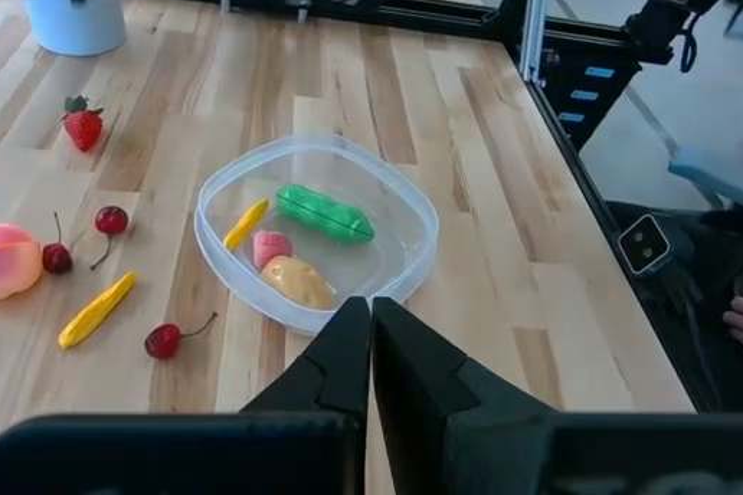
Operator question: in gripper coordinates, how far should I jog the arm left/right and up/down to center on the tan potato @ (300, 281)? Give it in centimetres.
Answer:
left 4, down 9
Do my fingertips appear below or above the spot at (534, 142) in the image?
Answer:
below
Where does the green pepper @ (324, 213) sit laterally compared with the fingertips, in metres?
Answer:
left 0.02
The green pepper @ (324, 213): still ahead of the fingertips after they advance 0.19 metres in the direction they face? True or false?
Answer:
true
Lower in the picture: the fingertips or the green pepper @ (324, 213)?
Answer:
the fingertips
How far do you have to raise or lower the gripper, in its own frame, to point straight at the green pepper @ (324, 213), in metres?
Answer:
down 0.06
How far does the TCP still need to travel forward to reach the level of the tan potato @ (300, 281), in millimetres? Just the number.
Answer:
221
